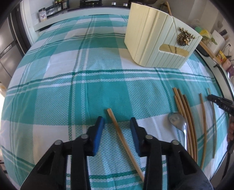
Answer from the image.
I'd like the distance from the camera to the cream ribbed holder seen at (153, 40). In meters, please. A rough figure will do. 0.12 meters, roughly.
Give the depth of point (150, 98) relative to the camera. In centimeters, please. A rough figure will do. Maybe 15 centimeters.
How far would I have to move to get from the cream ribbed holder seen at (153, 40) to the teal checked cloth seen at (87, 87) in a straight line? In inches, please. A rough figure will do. I get 6 inches.
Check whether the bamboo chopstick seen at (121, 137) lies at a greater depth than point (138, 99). No.
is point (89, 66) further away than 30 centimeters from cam No.
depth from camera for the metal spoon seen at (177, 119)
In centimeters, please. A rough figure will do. I'd estimate 12 centimeters.
